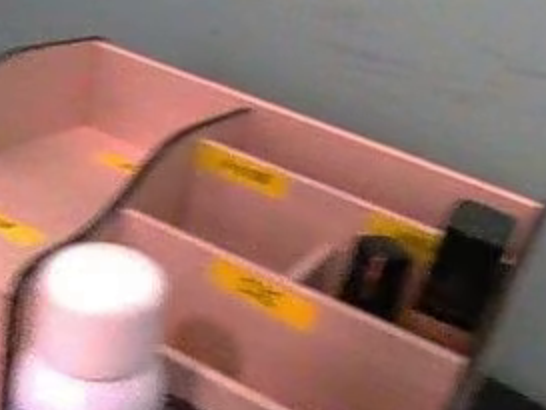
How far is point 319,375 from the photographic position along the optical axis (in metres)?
0.33

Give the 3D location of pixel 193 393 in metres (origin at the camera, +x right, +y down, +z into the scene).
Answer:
(-0.029, 0.068, 0.284)

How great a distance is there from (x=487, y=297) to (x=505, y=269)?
13mm

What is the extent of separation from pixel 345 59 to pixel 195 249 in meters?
0.20

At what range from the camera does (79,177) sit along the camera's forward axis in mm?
419

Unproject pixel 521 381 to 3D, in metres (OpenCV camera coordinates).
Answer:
(0.154, 0.109, 0.490)

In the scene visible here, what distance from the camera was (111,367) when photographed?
217 millimetres

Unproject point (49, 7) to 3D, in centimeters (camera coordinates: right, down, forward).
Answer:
(-16.9, -15.0, 59.1)

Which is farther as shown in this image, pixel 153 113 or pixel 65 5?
pixel 65 5

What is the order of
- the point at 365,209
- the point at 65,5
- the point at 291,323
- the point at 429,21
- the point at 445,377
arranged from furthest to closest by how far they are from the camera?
the point at 65,5, the point at 429,21, the point at 365,209, the point at 291,323, the point at 445,377

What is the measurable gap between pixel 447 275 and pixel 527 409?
0.606 feet

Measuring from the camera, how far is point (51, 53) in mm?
432

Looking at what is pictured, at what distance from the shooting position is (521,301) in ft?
1.56

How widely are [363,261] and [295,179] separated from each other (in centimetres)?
6.2

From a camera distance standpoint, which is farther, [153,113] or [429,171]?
[153,113]

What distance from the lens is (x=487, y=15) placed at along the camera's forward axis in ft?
1.44

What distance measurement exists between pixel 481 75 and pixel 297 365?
21.5 cm

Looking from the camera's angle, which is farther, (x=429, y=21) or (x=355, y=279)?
(x=429, y=21)

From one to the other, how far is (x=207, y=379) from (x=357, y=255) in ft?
0.30

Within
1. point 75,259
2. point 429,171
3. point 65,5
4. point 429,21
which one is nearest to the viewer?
point 75,259

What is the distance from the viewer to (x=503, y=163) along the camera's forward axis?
1.506 ft

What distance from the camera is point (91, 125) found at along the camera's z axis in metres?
0.48

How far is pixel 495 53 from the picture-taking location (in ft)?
1.46
